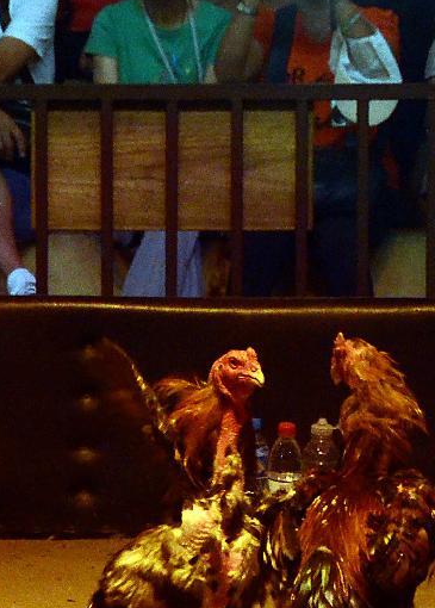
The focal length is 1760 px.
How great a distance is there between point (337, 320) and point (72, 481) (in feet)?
3.59

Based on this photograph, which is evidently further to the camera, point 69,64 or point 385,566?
point 69,64

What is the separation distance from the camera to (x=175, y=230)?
6.15m

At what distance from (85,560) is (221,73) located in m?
2.81

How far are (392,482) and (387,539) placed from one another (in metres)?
0.13

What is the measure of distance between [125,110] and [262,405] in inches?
45.5

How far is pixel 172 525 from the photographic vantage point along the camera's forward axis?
156 inches

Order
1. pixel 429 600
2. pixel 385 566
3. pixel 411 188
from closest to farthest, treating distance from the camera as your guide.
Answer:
pixel 385 566, pixel 429 600, pixel 411 188

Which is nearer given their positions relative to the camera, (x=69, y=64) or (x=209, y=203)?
(x=209, y=203)

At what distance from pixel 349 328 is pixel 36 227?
116cm

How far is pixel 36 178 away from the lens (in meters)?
6.14

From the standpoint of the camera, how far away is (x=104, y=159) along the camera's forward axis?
6163 millimetres

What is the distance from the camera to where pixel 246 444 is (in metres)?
4.01

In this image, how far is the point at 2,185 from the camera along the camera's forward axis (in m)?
7.69

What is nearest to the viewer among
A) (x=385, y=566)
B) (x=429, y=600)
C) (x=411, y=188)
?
(x=385, y=566)

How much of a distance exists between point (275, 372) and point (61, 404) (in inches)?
30.1

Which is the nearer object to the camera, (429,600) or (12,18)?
(429,600)

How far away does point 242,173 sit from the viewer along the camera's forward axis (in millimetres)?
6109

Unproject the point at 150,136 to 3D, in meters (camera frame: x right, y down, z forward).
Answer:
(-0.24, -0.59, 6.20)

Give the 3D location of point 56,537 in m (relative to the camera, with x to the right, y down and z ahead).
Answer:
(-0.57, 0.82, 6.24)

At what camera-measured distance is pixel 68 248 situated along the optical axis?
722 centimetres

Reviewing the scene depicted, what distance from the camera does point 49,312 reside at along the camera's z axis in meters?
6.19

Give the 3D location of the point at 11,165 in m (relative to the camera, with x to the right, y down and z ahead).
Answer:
(-0.90, -0.61, 7.68)
